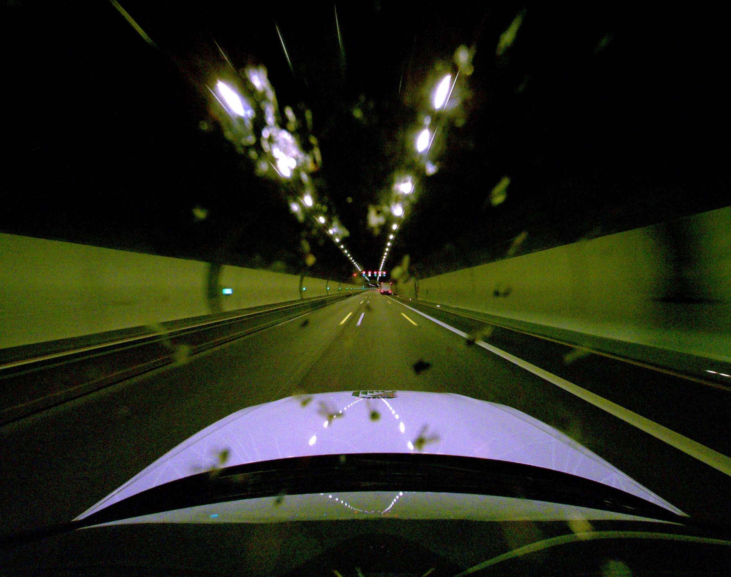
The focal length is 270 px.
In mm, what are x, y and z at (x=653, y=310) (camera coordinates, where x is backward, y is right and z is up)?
(-6833, 7072, -580)

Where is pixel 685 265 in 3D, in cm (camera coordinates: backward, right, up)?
(-606, 697, 47)

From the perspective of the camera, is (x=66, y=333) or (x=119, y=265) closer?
(x=66, y=333)

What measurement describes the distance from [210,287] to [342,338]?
38.7ft

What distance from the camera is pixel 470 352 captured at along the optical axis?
6.43 metres

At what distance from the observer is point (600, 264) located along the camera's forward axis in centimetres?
848

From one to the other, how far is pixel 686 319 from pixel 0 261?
16789 millimetres

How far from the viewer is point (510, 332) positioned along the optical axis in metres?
9.56

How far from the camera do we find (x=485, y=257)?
16274 millimetres

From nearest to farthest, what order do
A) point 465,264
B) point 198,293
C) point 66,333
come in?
point 66,333, point 198,293, point 465,264

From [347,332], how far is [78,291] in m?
9.03

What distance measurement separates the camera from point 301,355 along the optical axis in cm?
630

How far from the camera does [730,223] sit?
17.4 ft

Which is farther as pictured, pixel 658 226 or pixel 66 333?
pixel 66 333

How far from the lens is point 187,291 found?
14260mm

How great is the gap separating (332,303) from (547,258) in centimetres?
2082

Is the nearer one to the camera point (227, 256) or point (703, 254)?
point (703, 254)

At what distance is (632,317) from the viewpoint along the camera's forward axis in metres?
7.33

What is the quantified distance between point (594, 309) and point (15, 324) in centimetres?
1669

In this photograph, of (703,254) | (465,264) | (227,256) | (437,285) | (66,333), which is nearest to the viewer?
(703,254)

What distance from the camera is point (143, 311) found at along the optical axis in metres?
11.4

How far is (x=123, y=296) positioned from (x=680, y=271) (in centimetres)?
1721

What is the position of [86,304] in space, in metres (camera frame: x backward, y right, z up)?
(-9.27, -9.64, -0.58)
